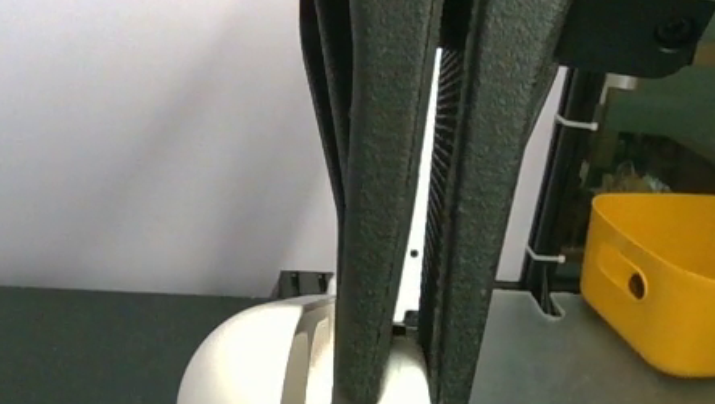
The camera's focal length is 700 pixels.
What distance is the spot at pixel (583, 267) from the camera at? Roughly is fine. about 0.79 m
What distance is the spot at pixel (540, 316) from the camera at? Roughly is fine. about 0.78 m
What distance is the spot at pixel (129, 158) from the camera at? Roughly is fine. about 0.72 m
